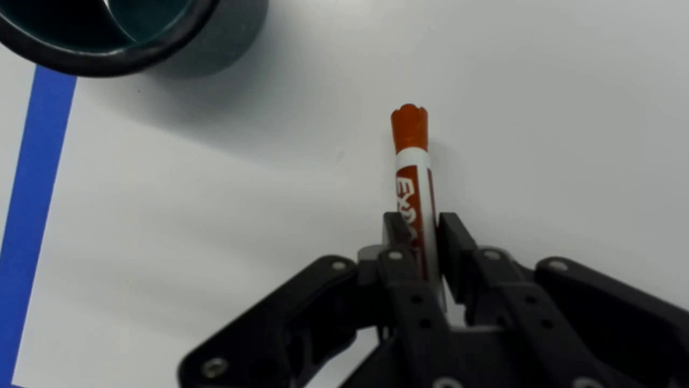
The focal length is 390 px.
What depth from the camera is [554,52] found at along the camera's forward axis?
22.9 cm

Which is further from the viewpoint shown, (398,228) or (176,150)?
(176,150)

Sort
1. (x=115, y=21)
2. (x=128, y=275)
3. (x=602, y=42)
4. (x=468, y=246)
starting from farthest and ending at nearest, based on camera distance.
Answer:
1. (x=128, y=275)
2. (x=602, y=42)
3. (x=115, y=21)
4. (x=468, y=246)

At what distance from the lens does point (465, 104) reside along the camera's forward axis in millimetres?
235

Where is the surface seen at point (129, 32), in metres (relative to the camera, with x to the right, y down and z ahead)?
(-0.113, -0.085, 0.207)

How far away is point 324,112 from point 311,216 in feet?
0.214

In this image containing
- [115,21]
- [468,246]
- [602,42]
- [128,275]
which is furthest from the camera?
[128,275]

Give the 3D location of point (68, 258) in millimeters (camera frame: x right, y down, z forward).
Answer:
(-179, 41, 255)

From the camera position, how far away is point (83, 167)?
0.241m

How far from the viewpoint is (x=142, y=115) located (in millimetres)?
235

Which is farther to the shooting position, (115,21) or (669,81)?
(669,81)

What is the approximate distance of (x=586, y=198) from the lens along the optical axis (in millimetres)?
249

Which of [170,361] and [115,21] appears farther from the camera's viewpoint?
[170,361]

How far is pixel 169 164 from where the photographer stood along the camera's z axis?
9.51 inches

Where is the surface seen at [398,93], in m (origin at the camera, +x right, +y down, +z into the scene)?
(0.031, -0.060, 0.233)

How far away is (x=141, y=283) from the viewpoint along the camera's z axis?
259 millimetres

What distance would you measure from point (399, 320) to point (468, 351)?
0.017 meters

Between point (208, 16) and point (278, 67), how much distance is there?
90 millimetres

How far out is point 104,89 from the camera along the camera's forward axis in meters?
0.231

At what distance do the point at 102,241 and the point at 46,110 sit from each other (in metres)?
0.084

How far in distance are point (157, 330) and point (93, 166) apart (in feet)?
0.377

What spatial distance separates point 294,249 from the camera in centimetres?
25.5
